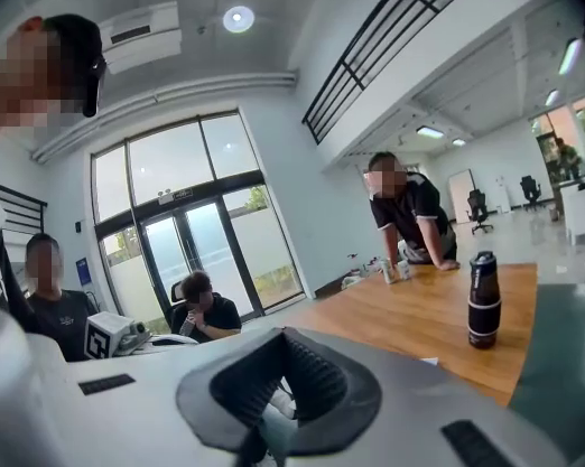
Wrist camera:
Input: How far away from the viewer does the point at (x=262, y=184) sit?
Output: 336 cm
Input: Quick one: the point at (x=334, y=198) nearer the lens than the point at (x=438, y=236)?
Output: nope
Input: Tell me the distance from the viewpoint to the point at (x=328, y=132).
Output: 291 cm
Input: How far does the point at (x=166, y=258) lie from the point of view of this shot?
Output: 259 cm
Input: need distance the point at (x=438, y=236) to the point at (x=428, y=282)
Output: 29 cm
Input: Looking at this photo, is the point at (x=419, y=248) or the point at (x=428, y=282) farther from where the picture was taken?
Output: the point at (x=419, y=248)
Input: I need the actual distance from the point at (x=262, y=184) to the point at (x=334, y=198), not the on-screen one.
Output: 152 cm
